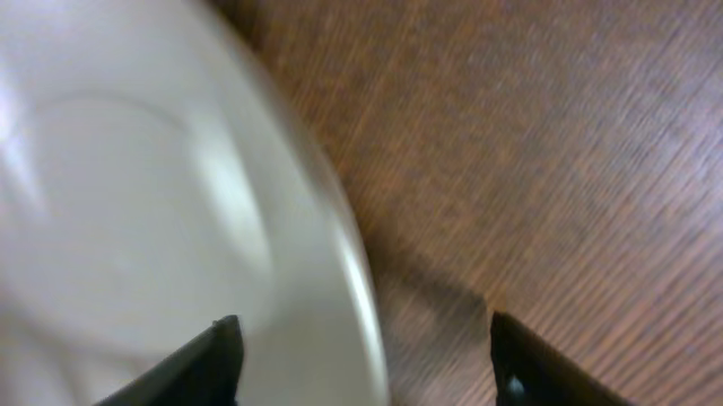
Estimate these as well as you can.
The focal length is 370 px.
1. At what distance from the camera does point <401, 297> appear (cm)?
Approximately 10.5 cm.
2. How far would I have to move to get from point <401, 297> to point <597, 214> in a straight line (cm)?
Approximately 5.4 cm.
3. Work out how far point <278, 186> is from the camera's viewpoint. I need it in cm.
Approximately 10.1 cm.
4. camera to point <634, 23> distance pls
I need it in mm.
Approximately 77 mm.
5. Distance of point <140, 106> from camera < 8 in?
Yes.
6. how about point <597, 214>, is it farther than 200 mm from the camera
No.
